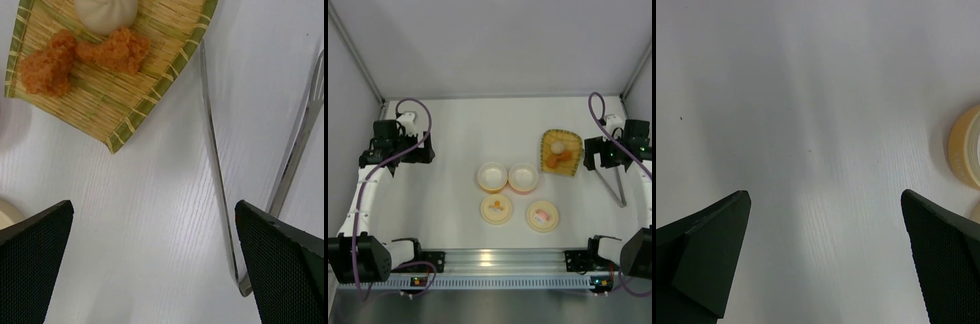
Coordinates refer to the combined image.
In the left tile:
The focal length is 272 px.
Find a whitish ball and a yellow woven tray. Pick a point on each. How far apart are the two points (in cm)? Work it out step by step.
Whitish ball: pixel (107, 12), depth ≈ 24.2 cm
Yellow woven tray: pixel (144, 97), depth ≈ 26.3 cm
Gap in the image plane ≈ 7.9 cm
Depth gap = 26.3 − 24.2 = 2.1 cm
Total distance = √(gap in the image plane² + depth gap²) = √(7.9² + 2.1²) = 8.2 cm
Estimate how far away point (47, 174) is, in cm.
30.7
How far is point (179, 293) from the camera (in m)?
0.326
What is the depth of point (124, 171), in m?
0.303
